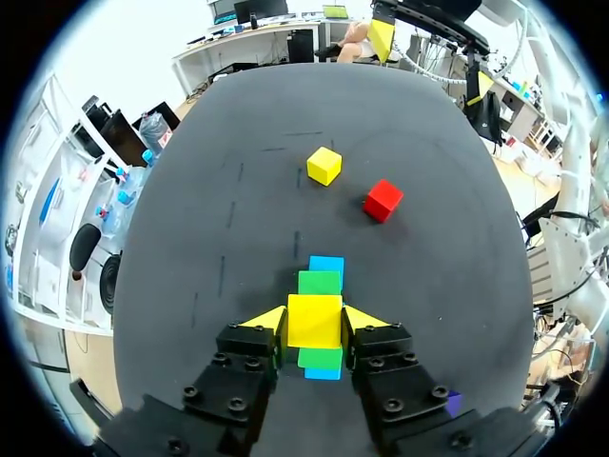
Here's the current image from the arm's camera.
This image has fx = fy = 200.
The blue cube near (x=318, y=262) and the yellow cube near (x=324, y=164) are 4.5 inches apart.
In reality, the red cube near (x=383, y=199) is 1.3 inches wide.
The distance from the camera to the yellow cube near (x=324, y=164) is 8.7 inches.
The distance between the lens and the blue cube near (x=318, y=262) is 7.0 inches.
